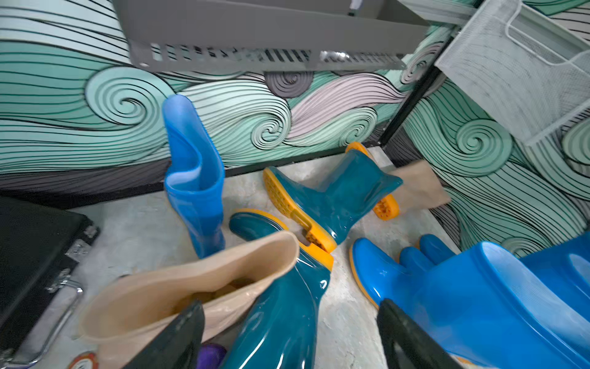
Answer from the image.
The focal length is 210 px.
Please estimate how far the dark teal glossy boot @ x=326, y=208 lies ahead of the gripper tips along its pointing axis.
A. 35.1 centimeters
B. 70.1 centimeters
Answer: A
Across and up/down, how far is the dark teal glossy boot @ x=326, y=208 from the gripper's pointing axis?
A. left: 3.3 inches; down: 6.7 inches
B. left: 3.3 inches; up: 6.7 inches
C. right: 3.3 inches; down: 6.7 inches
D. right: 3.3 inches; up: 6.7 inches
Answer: C
